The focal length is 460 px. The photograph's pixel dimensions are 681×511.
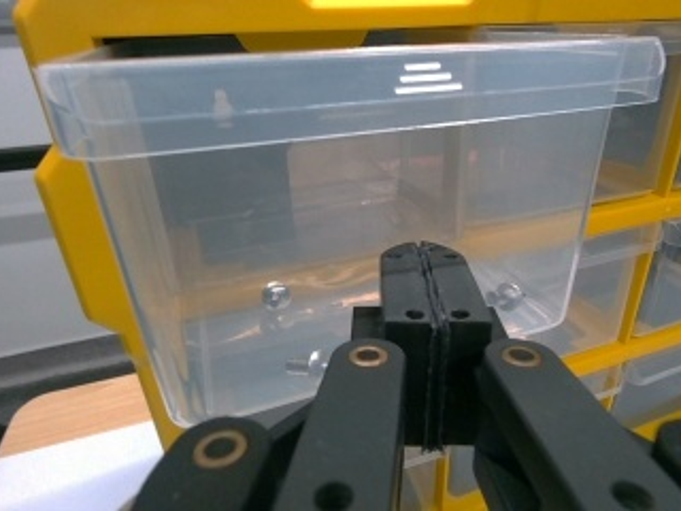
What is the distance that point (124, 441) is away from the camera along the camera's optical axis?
0.386 m

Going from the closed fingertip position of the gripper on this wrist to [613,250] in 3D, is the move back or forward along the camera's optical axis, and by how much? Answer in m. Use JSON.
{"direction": "forward", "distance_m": 0.109}

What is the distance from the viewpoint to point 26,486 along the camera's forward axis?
354 mm

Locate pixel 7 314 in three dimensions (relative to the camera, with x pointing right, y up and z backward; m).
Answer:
(-0.932, -0.165, -1.354)

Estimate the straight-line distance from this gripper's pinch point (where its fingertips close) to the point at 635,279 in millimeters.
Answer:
205

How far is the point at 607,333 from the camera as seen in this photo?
26.5 centimetres

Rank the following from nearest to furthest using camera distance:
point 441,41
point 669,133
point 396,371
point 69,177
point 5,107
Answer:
1. point 396,371
2. point 69,177
3. point 441,41
4. point 669,133
5. point 5,107

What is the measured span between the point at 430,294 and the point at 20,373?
166.4cm

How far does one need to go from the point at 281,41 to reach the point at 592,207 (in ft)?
0.554

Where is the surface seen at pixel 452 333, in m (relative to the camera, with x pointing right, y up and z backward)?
(0.020, -0.014, -0.081)

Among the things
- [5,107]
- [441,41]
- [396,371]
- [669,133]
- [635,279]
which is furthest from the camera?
[5,107]

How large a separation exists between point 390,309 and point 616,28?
0.171 metres

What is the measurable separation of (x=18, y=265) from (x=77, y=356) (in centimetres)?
33.5

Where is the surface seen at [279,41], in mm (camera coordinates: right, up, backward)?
(-19, 67, -146)

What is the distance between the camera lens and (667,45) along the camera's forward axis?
0.183 meters

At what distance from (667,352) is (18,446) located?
1.658 feet

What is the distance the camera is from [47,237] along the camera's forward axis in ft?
4.232

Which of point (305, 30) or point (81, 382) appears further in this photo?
point (81, 382)

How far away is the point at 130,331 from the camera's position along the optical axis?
16.1 cm

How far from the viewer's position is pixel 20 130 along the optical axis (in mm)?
1125

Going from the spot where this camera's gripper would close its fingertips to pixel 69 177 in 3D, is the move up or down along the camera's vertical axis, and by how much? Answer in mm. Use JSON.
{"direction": "up", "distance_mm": 29}

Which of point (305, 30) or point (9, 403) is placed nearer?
point (305, 30)

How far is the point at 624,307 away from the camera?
26.0 cm

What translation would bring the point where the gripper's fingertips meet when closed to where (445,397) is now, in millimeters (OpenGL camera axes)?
(2, -19, 28)

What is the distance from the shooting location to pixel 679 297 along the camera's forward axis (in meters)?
0.271

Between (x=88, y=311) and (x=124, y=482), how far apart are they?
259 mm
